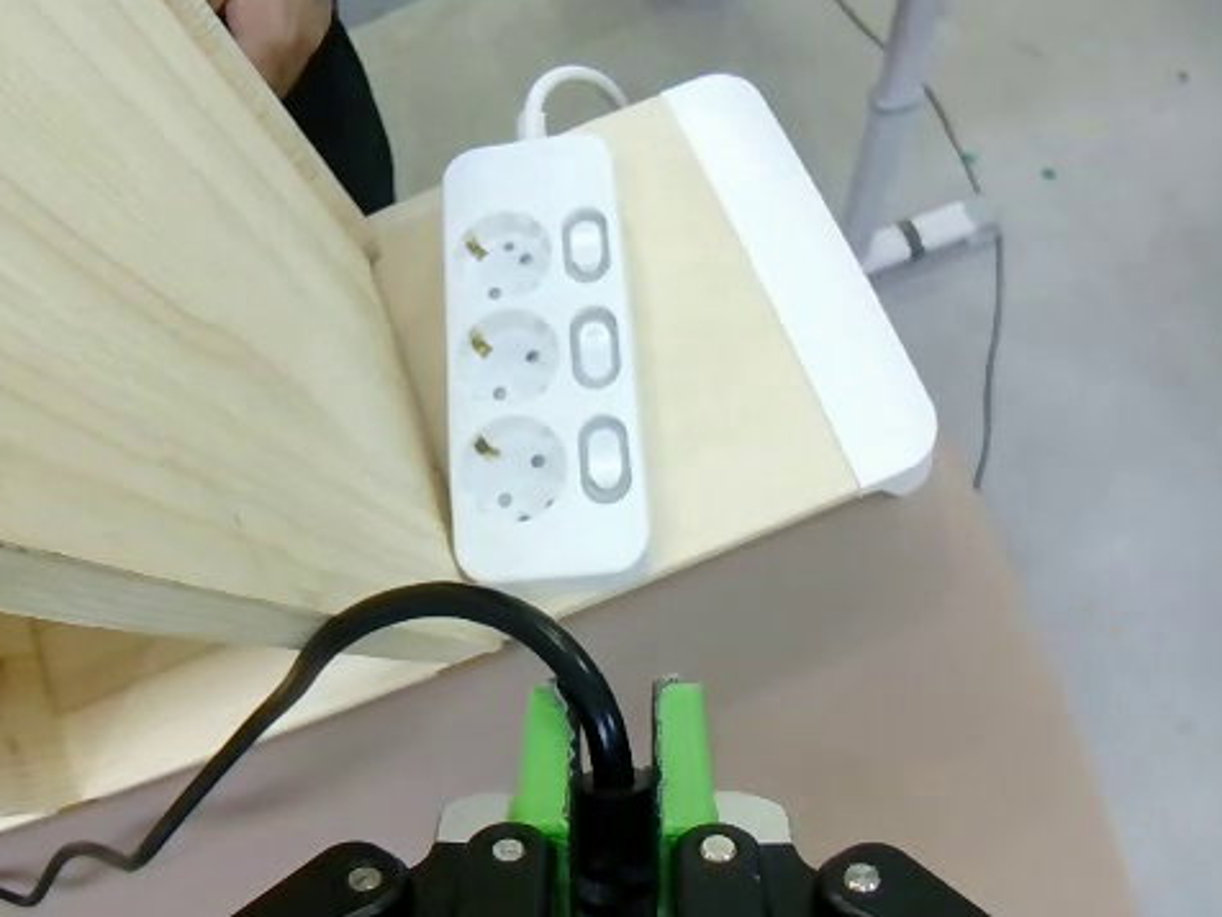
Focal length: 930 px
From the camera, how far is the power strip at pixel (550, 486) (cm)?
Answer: 33 centimeters.
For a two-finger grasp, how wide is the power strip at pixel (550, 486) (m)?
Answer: Best guess: 0.07 meters.
